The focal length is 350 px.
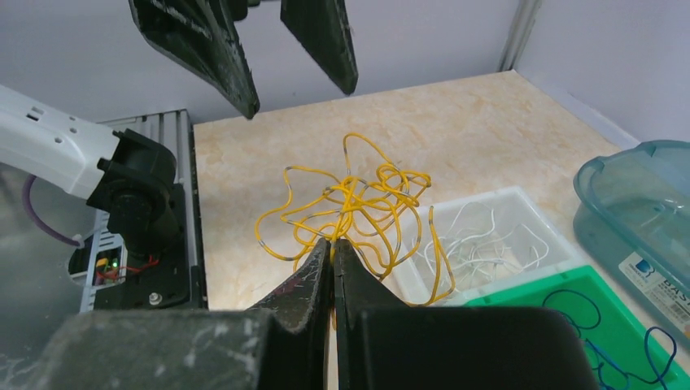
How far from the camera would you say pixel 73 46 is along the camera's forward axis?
0.54 meters

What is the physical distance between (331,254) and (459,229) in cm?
34.2

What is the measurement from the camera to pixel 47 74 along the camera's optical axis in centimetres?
55.3

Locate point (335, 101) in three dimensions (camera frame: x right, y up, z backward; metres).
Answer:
(-0.019, 0.191, -0.698)

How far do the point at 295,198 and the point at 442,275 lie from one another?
0.23m

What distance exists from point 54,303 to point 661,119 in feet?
2.97

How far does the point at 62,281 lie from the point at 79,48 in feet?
1.20

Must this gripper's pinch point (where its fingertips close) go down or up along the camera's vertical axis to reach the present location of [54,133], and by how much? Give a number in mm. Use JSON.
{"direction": "up", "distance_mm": 78}

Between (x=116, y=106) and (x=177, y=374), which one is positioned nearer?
(x=177, y=374)

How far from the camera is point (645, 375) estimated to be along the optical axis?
301 millimetres

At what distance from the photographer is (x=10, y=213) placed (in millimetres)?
484

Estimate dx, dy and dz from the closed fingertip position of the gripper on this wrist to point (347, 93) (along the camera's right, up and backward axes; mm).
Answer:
(5, 75, -36)

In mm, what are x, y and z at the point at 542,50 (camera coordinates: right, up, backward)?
(424, 316, -749)

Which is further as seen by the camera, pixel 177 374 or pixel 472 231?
pixel 472 231

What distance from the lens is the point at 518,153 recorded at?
0.60m

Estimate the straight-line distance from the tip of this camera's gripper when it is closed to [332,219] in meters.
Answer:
0.34

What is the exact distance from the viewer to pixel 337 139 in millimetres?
615

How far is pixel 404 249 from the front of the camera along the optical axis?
0.42 meters

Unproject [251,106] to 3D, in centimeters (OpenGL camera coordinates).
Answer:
(-4.0, 3.9, -15.0)

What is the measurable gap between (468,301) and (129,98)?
63.8 cm

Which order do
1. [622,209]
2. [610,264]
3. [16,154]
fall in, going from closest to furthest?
[16,154] → [610,264] → [622,209]

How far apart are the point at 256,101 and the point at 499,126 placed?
0.60 metres

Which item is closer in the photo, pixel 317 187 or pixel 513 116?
pixel 317 187

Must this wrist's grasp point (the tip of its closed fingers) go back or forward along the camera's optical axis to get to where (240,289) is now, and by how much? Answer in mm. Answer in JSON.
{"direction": "forward", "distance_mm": 270}

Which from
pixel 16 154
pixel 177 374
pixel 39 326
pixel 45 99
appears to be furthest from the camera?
pixel 45 99

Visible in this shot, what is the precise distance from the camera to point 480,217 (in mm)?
434

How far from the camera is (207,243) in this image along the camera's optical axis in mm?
464
